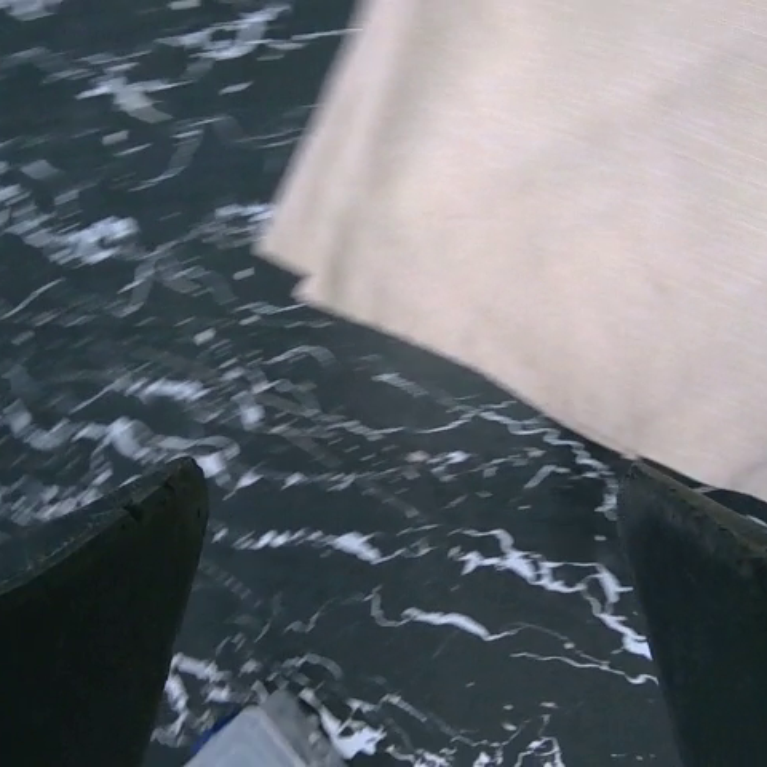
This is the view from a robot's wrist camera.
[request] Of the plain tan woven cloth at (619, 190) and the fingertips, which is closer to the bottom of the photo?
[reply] the fingertips
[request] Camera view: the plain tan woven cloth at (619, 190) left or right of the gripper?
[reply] right
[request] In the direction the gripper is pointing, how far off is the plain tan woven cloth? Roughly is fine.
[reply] 18 cm
